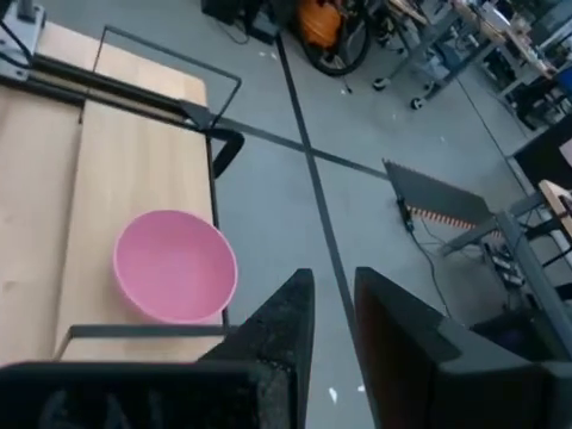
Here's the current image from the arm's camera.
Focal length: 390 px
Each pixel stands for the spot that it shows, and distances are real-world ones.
A straight line from pixel (403, 280) to pixel (180, 128) would be 1903 millimeters long.
Pixel (1, 273) lies at roughly 449 millimeters from the camera.
Pixel (56, 94) sits 604 millimeters from the camera.
Measured from the camera, pixel (403, 280) is 2284 millimeters away.
